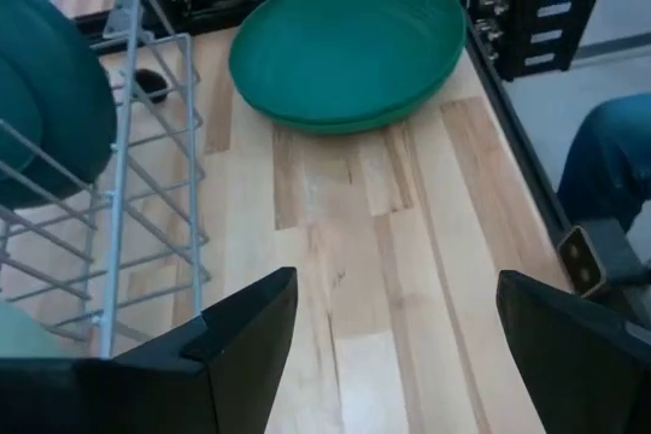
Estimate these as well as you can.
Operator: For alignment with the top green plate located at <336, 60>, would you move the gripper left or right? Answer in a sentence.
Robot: Relative to my fingers, the top green plate located at <336, 60> is on my left.
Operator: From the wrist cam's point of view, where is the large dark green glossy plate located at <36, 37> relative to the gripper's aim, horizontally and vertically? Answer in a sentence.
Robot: In its own frame, the gripper should go toward the large dark green glossy plate located at <36, 37> by 0.231m to the left and 0.082m up.
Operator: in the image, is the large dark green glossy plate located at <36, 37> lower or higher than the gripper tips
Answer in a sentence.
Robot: The large dark green glossy plate located at <36, 37> is higher in the image.
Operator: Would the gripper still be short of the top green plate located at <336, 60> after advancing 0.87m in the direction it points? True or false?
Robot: False.
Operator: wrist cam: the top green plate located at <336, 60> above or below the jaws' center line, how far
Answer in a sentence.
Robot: Looking through the wrist camera, the vertical separation between the gripper's forward line and the top green plate located at <336, 60> is 0.075m up.
